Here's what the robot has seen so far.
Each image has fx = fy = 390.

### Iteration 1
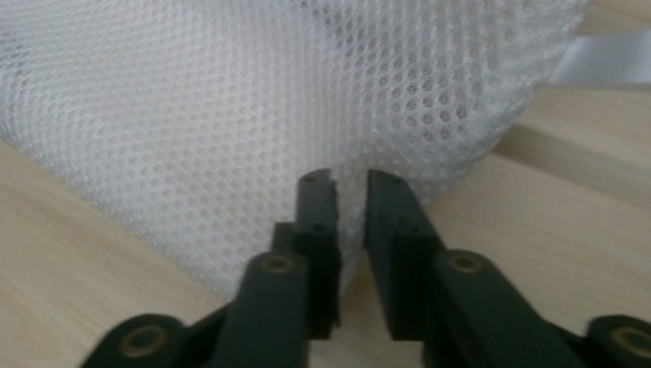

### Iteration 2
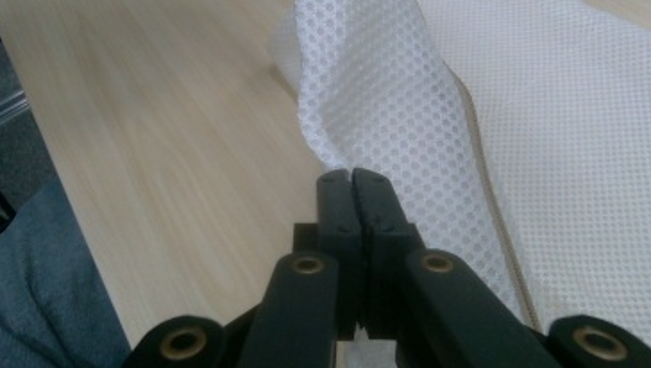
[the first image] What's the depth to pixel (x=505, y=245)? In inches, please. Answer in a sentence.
It's 4.9 inches away.

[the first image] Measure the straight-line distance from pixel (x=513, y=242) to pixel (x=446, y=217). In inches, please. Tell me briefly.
Around 1.0 inches.

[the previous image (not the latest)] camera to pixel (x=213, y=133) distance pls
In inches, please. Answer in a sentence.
Pixel (x=213, y=133) sits about 4.7 inches away.

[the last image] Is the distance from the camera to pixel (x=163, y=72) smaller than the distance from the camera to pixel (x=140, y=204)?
No.

